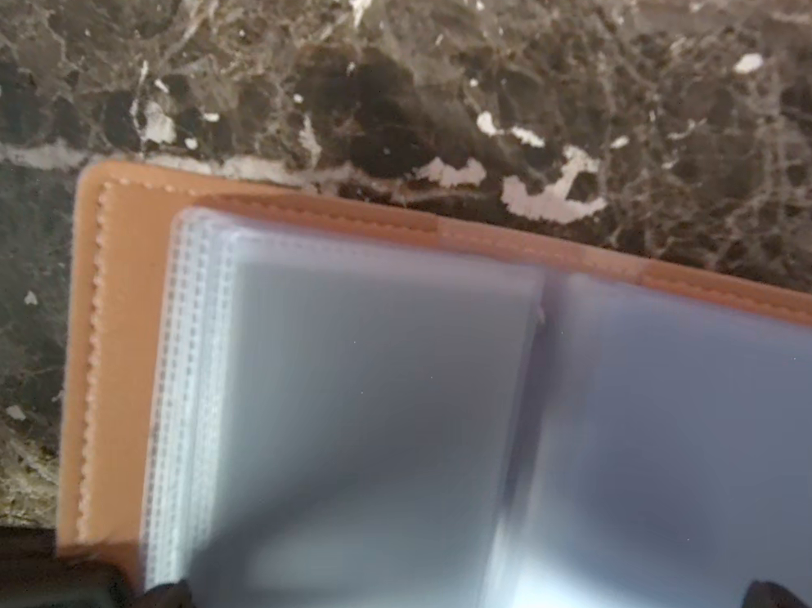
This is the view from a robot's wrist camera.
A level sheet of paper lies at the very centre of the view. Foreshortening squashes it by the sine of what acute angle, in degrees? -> 67
